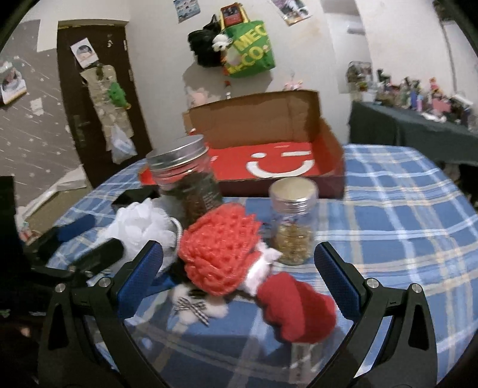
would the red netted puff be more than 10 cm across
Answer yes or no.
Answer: no
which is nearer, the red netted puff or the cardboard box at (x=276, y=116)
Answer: the red netted puff
